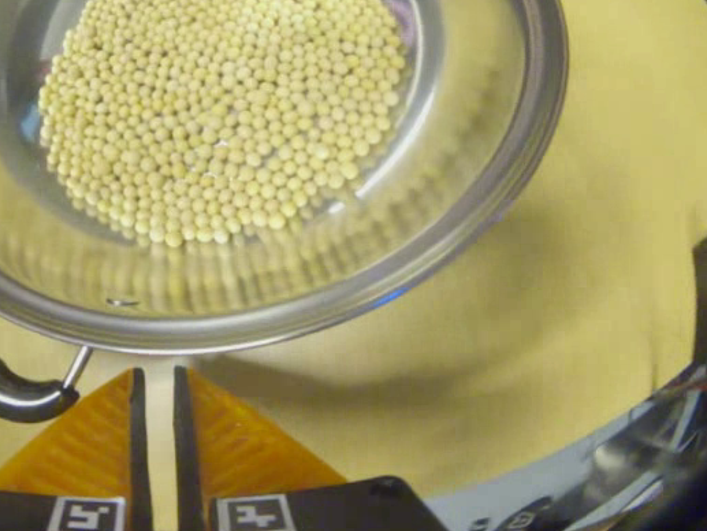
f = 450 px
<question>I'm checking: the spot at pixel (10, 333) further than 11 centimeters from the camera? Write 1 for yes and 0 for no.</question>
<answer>1</answer>
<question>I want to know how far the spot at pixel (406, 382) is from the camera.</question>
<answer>19 centimeters</answer>
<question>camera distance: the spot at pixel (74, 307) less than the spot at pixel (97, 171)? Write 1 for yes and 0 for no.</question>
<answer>1</answer>
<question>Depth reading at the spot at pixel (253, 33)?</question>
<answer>19 centimeters</answer>
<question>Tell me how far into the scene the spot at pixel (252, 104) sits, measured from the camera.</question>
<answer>19 centimeters</answer>
